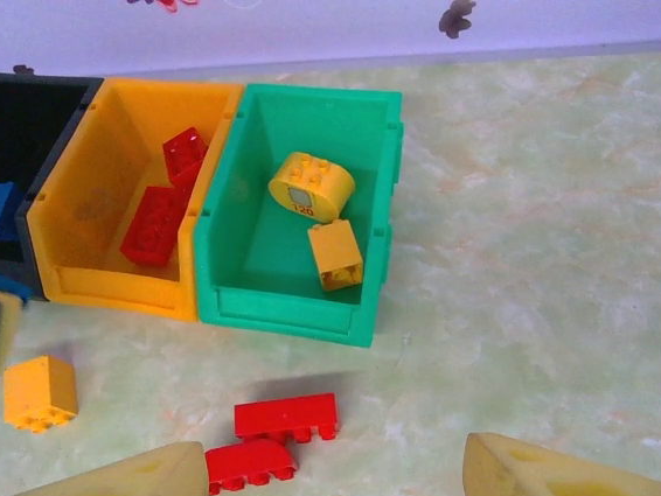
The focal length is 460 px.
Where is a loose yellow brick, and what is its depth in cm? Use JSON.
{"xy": [40, 393], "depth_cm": 30.0}
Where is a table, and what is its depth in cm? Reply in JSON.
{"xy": [352, 484], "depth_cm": 28.7}
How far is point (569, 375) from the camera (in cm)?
30.6
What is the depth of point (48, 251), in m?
0.318
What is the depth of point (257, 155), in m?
0.361
